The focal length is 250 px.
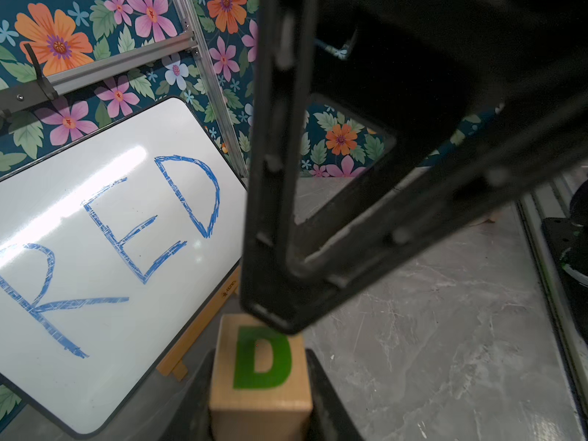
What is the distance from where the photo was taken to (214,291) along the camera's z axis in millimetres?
430

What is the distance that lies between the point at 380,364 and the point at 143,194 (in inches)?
16.25

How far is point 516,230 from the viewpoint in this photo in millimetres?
476

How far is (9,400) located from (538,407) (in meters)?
0.754

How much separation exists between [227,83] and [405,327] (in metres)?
0.717

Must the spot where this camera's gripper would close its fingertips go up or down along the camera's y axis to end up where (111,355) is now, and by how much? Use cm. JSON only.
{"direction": "down", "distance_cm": 11.9}

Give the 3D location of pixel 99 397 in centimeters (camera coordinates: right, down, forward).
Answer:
(-24.7, 21.1, 28.4)

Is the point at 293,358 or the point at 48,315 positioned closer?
the point at 293,358

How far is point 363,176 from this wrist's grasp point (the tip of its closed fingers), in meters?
0.076

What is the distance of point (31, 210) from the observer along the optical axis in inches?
10.50

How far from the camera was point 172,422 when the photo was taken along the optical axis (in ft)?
0.195

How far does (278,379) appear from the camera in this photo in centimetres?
7.5

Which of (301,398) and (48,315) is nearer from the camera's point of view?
(301,398)

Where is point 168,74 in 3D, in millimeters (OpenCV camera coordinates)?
(-325, -353, 605)

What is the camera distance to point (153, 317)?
0.348 metres

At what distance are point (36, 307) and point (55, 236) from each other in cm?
8.1

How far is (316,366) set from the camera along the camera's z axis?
0.276 ft

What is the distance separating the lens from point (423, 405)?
0.302 m

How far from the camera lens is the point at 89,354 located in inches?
11.21

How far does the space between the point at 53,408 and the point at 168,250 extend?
0.709 ft

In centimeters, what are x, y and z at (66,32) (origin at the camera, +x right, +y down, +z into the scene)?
(-41.4, -32.3, 40.3)

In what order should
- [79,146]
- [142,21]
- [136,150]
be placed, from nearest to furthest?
1. [79,146]
2. [136,150]
3. [142,21]

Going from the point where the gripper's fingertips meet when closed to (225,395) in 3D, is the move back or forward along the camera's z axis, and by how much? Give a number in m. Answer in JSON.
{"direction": "back", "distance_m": 0.023}

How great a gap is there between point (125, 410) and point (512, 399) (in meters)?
0.498

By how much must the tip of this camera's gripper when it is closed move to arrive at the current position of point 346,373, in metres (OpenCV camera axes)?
(0.079, 0.141, 0.244)

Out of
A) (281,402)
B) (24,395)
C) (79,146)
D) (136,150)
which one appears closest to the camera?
(281,402)

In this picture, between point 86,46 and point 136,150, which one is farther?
point 86,46
